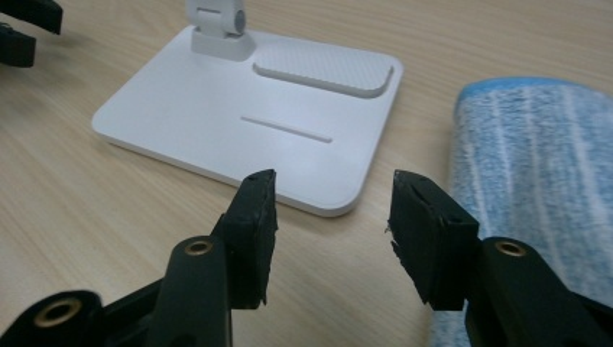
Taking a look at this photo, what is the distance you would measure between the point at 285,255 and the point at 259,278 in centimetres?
7.7

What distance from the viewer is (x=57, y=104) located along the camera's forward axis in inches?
8.69

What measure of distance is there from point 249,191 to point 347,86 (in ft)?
0.406

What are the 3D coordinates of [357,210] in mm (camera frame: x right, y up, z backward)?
(26, -19, -160)

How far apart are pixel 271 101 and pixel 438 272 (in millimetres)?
145

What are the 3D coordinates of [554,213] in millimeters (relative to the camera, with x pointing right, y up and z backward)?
(87, -14, -110)

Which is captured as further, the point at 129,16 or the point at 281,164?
the point at 129,16

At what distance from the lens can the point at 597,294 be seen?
0.093 meters

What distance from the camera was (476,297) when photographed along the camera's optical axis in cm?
6.8

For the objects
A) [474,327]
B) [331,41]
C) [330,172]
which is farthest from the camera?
[331,41]

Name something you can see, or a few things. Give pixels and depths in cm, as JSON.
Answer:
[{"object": "folded blue cloth", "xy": [528, 161], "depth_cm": 12.6}]

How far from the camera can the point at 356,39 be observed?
253 millimetres

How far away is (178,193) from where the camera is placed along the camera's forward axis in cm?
17.1

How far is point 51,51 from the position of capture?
0.867 ft

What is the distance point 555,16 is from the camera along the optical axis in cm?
26.2

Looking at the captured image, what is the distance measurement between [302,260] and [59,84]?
0.232 m

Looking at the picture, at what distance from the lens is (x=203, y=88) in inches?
7.93

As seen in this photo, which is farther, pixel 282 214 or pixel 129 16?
pixel 129 16
